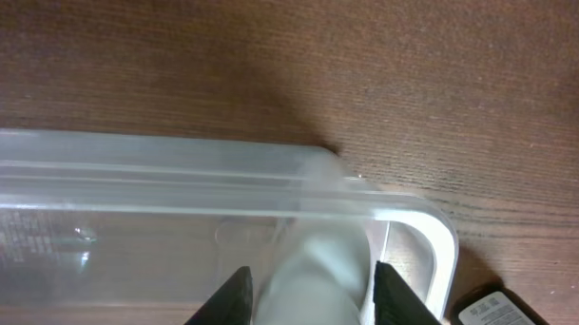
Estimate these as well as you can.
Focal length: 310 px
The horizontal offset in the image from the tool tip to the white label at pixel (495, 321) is 12.9 centimeters right.
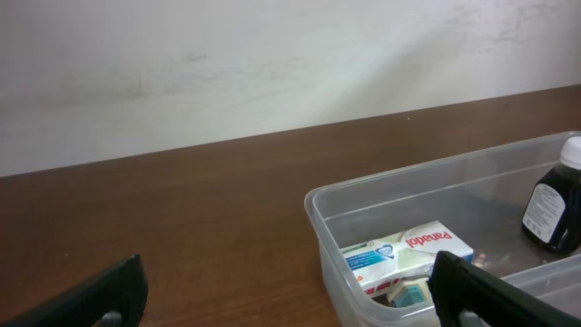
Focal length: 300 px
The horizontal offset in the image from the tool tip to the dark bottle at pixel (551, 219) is 25.3 centimeters right.
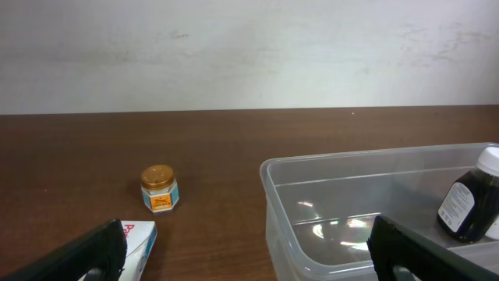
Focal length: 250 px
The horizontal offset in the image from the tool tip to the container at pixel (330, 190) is 9.3 centimeters right.
